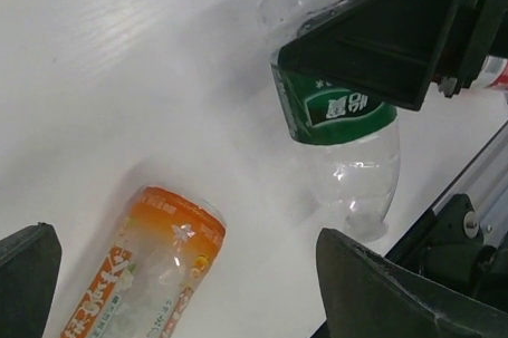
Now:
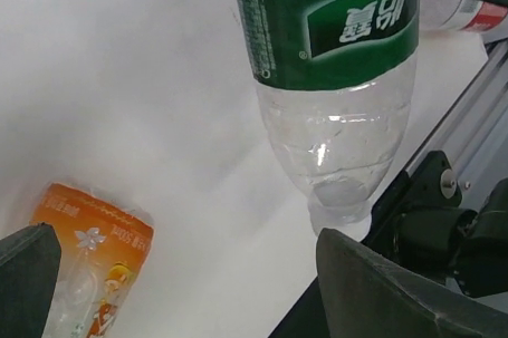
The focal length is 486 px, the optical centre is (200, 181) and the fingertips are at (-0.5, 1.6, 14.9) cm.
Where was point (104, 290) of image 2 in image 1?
[189, 276]
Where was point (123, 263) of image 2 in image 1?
[204, 255]
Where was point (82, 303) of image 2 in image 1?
[171, 284]
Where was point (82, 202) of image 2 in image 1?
[178, 203]
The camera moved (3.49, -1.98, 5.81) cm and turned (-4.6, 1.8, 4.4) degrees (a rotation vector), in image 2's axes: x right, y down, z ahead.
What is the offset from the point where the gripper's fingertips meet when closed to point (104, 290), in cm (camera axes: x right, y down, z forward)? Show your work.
Same point in image 1: (189, 276)
Lens distortion: small
Without the rotation = (189, 276) rotated by (4.6, -1.8, -4.4) degrees = (180, 237)
Shift in x = 180 - 104 = 76 px
Pixels from centre = 180 - 200 = -20 px
Depth = (focal length * move right - pixels from centre * move ahead) / shift = (486 * 3.49 - (-20) * 5.81) / 76 = (1696.14 - (-116.2)) / 76 = 1812.34 / 76 = 23.8 cm
Right of the camera = (x - centre x) * depth / focal length = (104 - 200) * 23.8 / 486 = -4.7 cm
Down from the camera = (y - centre y) * depth / focal length = (290 - 181) * 23.8 / 486 = 5.3 cm
From the fingertips = (right, down, depth) - fingertips = (-4.7, 5.3, 23.8) - (-0.5, 1.6, 14.9) = (-4.2, 3.7, 8.9) cm
Between the fingers? no
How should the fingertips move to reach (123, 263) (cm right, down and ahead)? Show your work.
Same point in image 1: (204, 255)
Lens distortion: small
Without the rotation = (204, 255) rotated by (4.6, -1.8, -4.4) degrees = (193, 216)
Shift in x = 193 - 123 = 70 px
Pixels from centre = 193 - 200 = -7 px
Depth = (focal length * move right - pixels from centre * move ahead) / shift = (486 * 3.49 - (-7) * 5.81) / 70 = (1696.14 - (-40.67)) / 70 = 1736.81 / 70 = 24.8 cm
Right of the camera = (x - centre x) * depth / focal length = (123 - 200) * 24.8 / 486 = -3.9 cm
Down from the camera = (y - centre y) * depth / focal length = (263 - 181) * 24.8 / 486 = 4.2 cm
From the fingertips = (right, down, depth) - fingertips = (-3.9, 4.2, 24.8) - (-0.5, 1.6, 14.9) = (-3.4, 2.6, 9.9) cm
Between the fingers? no
